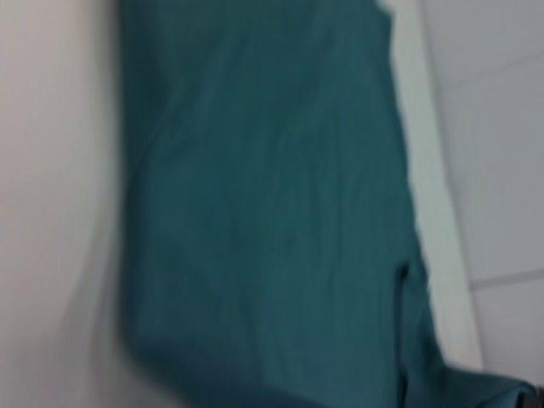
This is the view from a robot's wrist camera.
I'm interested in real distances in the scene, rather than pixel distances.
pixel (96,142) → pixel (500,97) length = 89.0 centimeters
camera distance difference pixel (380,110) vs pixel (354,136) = 10.1 centimeters
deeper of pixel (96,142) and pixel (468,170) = pixel (468,170)
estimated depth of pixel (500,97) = 94.3 centimeters
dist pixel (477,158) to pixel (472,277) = 21.5 centimeters
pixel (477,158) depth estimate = 93.6 centimeters
